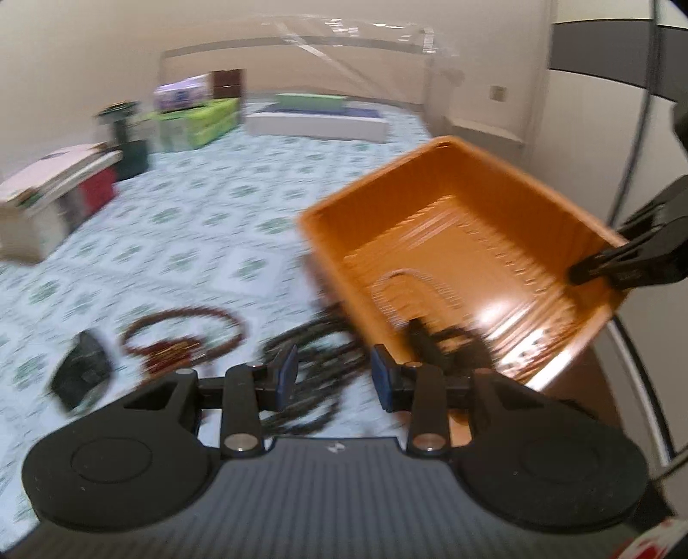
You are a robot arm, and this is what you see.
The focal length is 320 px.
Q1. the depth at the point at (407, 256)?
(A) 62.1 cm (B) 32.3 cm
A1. (B) 32.3 cm

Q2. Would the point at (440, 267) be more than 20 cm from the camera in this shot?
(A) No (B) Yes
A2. (B) Yes

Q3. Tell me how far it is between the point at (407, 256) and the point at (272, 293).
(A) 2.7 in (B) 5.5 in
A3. (B) 5.5 in

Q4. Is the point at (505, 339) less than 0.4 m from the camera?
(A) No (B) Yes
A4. (B) Yes

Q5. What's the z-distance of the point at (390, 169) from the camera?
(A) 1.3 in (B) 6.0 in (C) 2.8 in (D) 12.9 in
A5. (D) 12.9 in

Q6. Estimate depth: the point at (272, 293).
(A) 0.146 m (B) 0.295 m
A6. (B) 0.295 m

